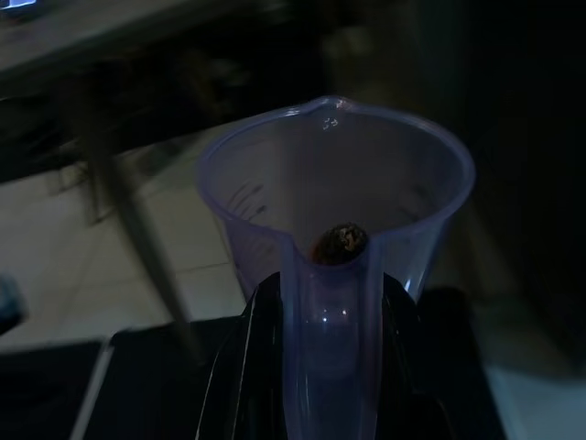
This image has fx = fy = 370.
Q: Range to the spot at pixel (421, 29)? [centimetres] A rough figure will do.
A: The camera is 83 cm from the spot at pixel (421, 29).
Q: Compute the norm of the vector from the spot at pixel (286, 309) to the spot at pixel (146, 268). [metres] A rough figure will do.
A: I get 0.64 m.
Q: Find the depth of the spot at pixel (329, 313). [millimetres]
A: I'd say 87 mm.
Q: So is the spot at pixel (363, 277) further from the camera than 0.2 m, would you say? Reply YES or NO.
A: NO
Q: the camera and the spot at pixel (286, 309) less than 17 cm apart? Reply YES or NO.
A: YES
